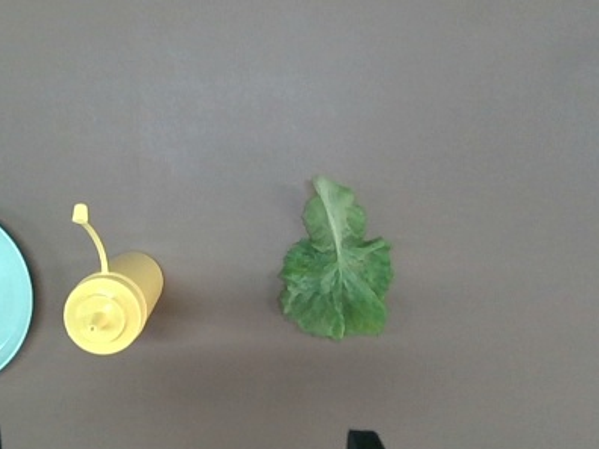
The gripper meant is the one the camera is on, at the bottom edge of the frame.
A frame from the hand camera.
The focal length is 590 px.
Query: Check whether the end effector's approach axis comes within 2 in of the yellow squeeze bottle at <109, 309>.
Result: No
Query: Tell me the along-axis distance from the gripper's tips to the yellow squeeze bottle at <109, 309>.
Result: It's 27.9 cm.
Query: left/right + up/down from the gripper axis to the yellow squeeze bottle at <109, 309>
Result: Shift 6.9 cm left and 3.1 cm down.
